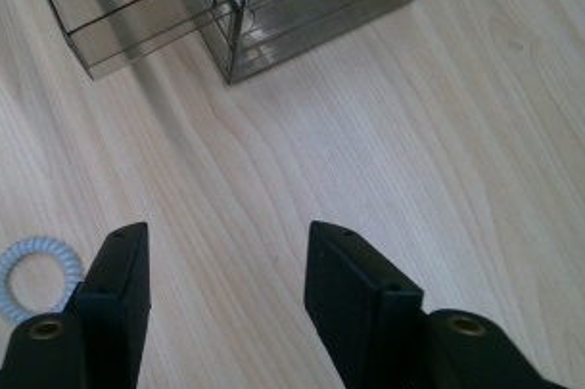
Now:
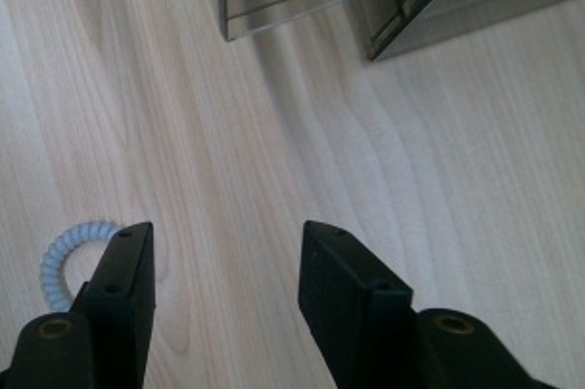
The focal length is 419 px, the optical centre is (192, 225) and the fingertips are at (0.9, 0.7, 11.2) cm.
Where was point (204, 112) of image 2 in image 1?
[108, 140]
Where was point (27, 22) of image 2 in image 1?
out of view
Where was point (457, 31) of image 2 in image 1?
[290, 54]
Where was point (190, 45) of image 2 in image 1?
[91, 92]
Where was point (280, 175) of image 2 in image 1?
[176, 182]
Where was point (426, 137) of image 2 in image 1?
[287, 141]
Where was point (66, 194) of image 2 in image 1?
[5, 220]
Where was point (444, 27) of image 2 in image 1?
[280, 52]
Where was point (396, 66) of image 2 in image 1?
[249, 85]
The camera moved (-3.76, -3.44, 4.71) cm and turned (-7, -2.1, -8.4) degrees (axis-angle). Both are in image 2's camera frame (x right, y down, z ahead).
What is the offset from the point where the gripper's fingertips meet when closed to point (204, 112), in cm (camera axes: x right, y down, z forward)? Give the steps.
In image 1: (108, 140)
Lens distortion: small
Without the rotation = (108, 140) rotated by (7, 2.1, 8.4) degrees = (139, 75)
Parallax in x = 139 - 204 = -65 px
Pixels from centre = 139 - 192 = -53 px
Depth = (focal length · move right - pixels from centre · move ahead) / parallax = (419 · (-3.76) - (-53) · 4.71) / (-65) = (-1575.44 - (-249.63)) / (-65) = -1325.81 / (-65) = 20.4 cm
Right of the camera = (x - centre x) · depth / focal length = (204 - 192) · 20.4 / 419 = 0.6 cm
Down from the camera = (y - centre y) · depth / focal length = (112 - 225) · 20.4 / 419 = -5.5 cm
From the fingertips = (right, down, depth) - fingertips = (0.6, -5.5, 20.4) - (0.9, 0.7, 11.2) = (-0.3, -6.2, 9.2) cm
Between the fingers? no
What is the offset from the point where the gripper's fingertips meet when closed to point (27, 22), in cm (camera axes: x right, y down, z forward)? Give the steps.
In image 1: out of view, so can't triangulate
Estimated depth ≈ 20.4 cm
Right of the camera = (x - centre x) · depth / focal length = (27 - 192) · 20.4 / 419 = -8.0 cm
Down from the camera = (y - centre y) · depth / focal length = (22 - 225) · 20.4 / 419 = -9.9 cm
From the fingertips = (right, down, depth) - fingertips = (-8.0, -9.9, 20.4) - (0.9, 0.7, 11.2) = (-8.9, -10.6, 9.2) cm
Between the fingers? no
